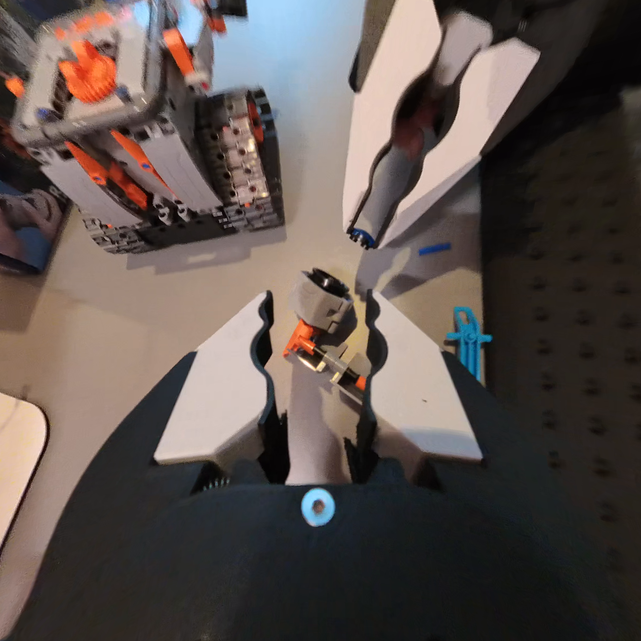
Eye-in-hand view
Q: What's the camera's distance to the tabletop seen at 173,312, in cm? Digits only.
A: 23.5
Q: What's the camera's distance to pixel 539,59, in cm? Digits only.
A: 11.5
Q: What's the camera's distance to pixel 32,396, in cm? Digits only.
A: 23.5
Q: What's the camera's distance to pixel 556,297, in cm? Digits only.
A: 17.4
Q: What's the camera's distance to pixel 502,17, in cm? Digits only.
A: 11.5
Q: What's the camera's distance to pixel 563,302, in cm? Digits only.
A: 17.3
